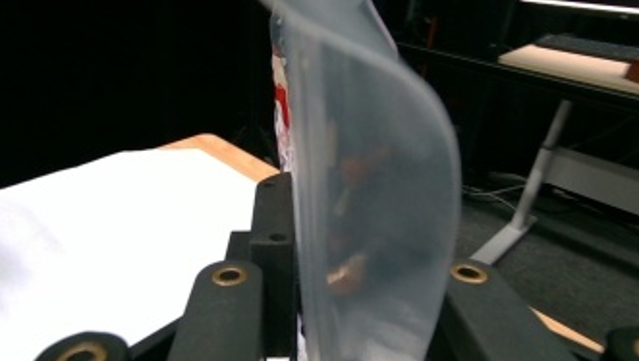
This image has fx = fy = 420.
whether the point at (x=558, y=192) is farther from the viewer than the point at (x=255, y=257)
[a] Yes
[b] No
[a] Yes

Less than 4cm from the camera: is that where the bag at (x=361, y=139) is?
[a] No
[b] Yes
[a] No

Could you estimate how far the point at (x=369, y=294) is from the camera?
[a] 6.8cm
[b] 2.8cm
[c] 4.3cm
[a] 6.8cm

what is distance between the point at (x=421, y=118) and the bag at (x=361, y=139)
0.8cm.

From this vantage point, how far off is the point at (x=555, y=190)?
[a] 313.0cm
[b] 198.8cm
[b] 198.8cm

